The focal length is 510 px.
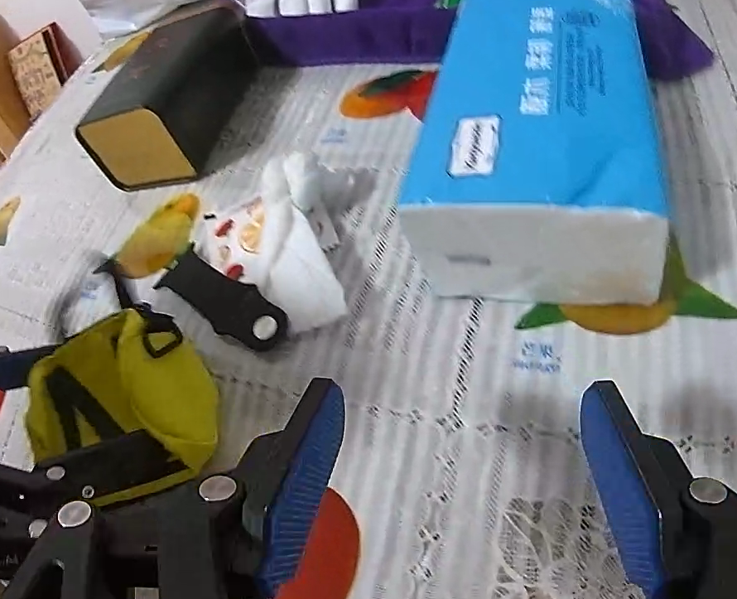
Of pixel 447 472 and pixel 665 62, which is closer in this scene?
pixel 447 472

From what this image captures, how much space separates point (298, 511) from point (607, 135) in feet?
0.46

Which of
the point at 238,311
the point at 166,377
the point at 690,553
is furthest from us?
the point at 238,311

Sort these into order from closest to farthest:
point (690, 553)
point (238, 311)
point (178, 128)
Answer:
point (690, 553) → point (238, 311) → point (178, 128)

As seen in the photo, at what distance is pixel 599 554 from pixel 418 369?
93 millimetres

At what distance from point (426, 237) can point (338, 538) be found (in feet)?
0.36

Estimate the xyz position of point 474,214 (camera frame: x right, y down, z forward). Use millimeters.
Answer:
(32, -26, 153)

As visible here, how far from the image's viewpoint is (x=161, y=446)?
0.17 m

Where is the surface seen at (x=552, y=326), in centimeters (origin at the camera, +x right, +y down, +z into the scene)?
(6.8, 1.0, 17.9)

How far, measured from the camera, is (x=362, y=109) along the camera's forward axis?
28.5cm

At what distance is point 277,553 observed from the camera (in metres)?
0.07

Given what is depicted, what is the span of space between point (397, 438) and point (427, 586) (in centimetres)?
5.4

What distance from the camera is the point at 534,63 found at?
17.3 centimetres

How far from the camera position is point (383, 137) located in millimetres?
267

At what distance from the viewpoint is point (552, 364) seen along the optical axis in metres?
0.17

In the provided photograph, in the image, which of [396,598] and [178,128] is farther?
[178,128]

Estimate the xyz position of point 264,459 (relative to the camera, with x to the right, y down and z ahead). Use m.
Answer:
(-0.020, 0.030, 0.093)

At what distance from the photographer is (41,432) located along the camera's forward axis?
18.5cm

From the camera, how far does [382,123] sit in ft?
0.90

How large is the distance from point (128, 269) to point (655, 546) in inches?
11.20

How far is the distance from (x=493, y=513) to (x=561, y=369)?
0.184ft

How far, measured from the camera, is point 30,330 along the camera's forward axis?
0.28 meters

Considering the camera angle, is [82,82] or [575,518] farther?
[82,82]
